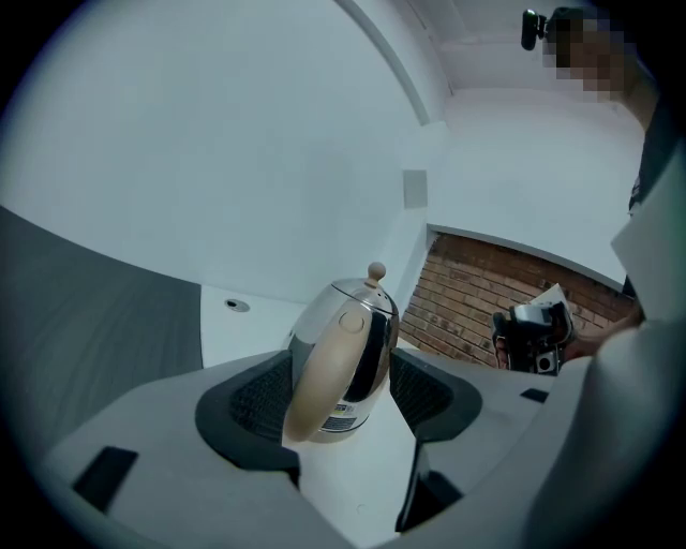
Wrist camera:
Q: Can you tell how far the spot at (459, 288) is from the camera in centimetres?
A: 78.4 cm.
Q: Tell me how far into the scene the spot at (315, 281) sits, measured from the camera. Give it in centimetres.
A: 63.6 cm.
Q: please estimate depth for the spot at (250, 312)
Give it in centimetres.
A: 36.4 cm.
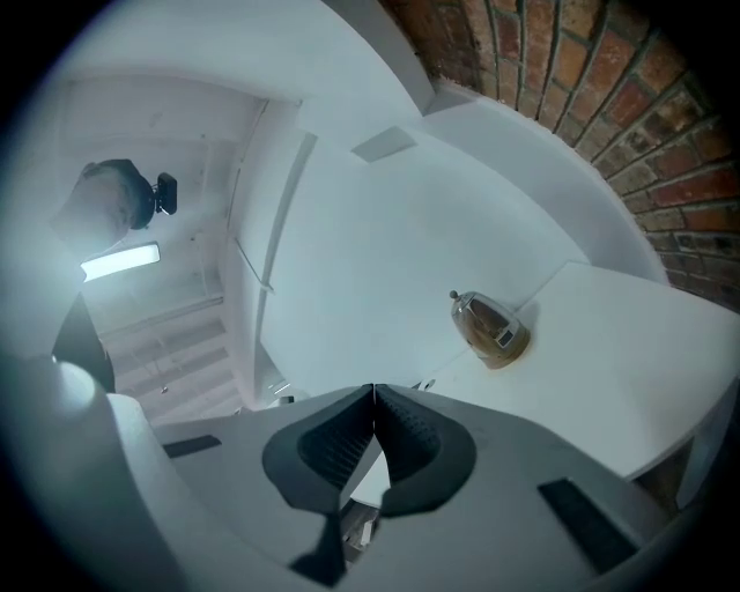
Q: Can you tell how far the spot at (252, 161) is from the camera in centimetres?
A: 112.5 cm.
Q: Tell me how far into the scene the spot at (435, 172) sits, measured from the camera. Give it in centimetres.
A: 55.2 cm.
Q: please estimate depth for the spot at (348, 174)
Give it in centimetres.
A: 76.0 cm.
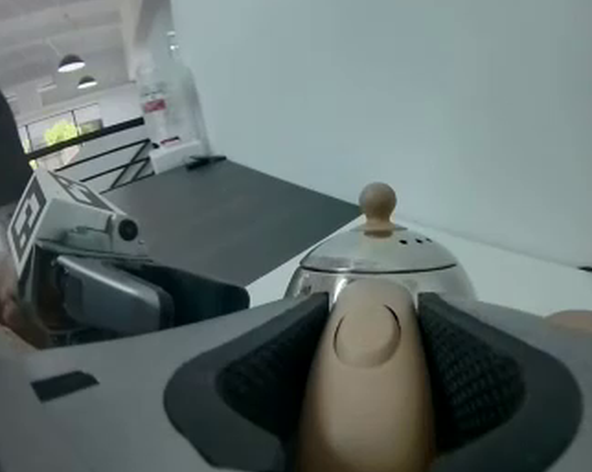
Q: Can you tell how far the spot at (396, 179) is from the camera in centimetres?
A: 51.5 cm.
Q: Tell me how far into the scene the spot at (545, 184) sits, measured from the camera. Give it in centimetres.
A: 28.1 cm.
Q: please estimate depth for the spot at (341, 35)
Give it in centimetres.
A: 45.1 cm.
